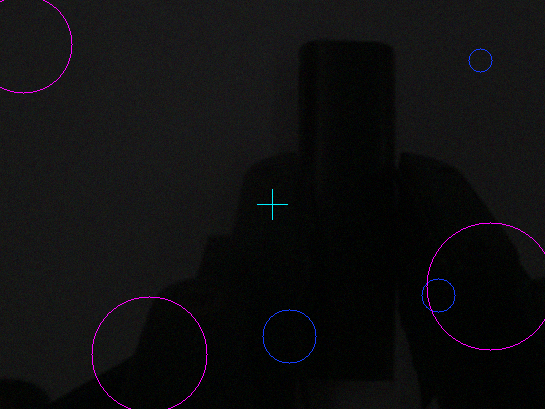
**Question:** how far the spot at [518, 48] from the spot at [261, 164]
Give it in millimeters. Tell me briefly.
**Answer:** Just about 65 mm.

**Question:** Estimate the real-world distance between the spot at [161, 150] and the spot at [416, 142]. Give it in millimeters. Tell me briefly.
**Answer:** Roughly 50 mm.

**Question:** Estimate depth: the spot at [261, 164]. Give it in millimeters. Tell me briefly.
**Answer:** 101 mm.

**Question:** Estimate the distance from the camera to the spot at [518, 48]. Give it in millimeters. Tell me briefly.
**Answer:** Roughly 124 mm from the viewpoint.

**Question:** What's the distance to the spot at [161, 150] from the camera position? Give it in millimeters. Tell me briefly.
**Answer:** Depth: 116 mm.

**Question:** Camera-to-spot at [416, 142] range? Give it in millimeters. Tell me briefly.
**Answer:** Maybe 118 mm.

